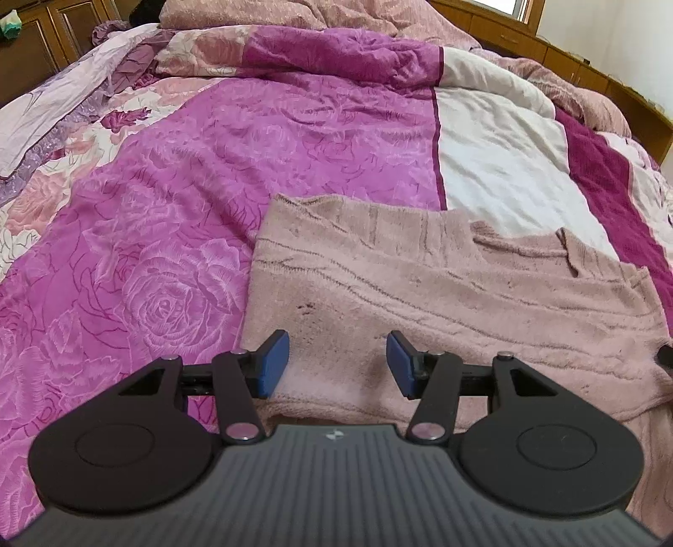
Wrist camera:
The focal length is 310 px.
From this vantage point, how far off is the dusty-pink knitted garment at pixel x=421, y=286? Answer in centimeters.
22.9 cm
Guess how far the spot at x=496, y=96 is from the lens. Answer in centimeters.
50.4 cm
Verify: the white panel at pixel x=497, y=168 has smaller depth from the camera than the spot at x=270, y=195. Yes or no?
no
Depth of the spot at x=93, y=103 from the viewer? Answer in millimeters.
398 mm
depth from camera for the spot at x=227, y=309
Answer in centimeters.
19.8 cm
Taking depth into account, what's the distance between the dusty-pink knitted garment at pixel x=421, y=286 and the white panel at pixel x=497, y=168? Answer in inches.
10.6 in
